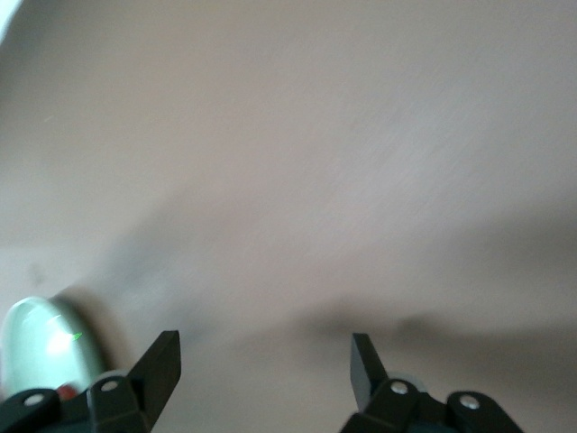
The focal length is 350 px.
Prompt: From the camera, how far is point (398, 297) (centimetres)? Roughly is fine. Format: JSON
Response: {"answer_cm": 19}

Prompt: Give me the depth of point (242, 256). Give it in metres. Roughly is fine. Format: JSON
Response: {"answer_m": 0.25}

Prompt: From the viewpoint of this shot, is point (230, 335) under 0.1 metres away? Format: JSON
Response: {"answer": false}

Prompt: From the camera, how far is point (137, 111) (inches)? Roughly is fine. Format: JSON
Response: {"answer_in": 12}

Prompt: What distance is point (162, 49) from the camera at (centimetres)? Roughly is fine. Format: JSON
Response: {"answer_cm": 29}

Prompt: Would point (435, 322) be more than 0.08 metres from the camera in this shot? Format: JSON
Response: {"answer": true}

